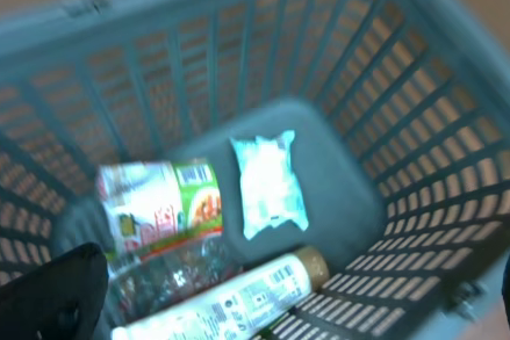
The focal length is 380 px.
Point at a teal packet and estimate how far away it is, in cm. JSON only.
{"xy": [273, 207], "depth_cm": 43.9}
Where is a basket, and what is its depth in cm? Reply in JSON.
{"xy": [310, 37], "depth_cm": 41.0}
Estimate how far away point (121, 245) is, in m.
0.356
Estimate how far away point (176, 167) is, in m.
0.387
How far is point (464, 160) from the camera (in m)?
0.351
